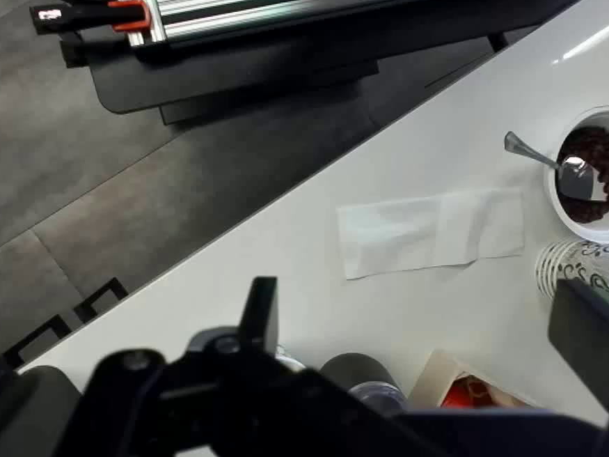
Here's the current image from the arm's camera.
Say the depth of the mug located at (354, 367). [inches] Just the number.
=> 21.1
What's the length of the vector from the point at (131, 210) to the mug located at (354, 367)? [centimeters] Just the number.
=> 101.2
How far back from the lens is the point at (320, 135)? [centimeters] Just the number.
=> 143.7
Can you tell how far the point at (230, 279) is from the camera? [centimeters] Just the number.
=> 56.2
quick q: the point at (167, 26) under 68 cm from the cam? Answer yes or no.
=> Yes.
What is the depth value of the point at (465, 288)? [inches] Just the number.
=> 23.7
